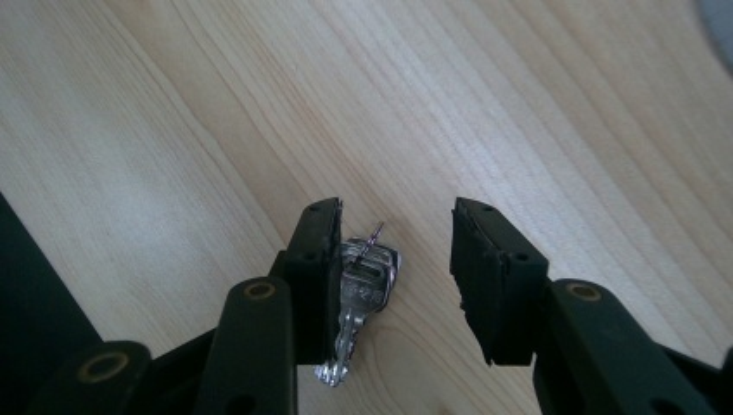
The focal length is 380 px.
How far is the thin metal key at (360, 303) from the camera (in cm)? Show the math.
Physical size ≈ 6.0 cm
Opposite edges: (345, 376), (376, 229)
Size in pixels = √((376 - 345)² + (376 - 229)²) = 150 px
Depth = focal length × physical size / size in pixels = 380 × 6.0 / 150 = 15.2 cm
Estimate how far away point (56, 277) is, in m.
0.160
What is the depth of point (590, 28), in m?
0.148
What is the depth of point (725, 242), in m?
0.146
